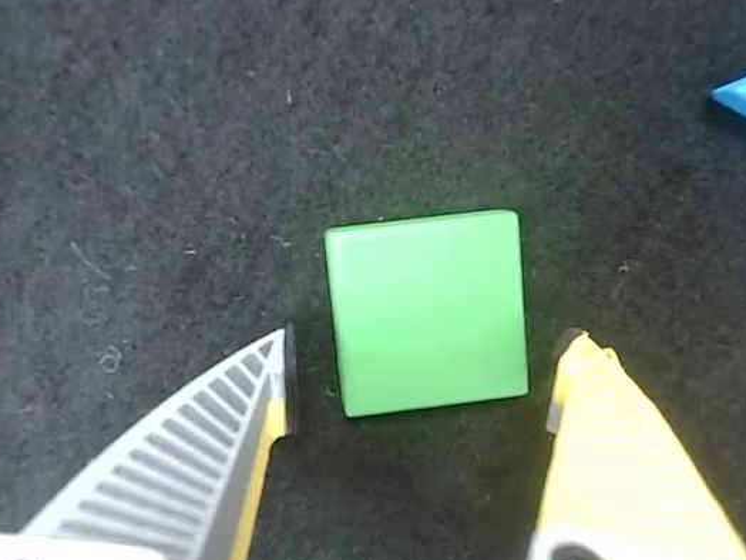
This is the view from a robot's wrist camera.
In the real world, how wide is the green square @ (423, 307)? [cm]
Maybe 3.8 cm.
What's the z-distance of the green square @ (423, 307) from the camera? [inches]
Estimated at 5.0 in.
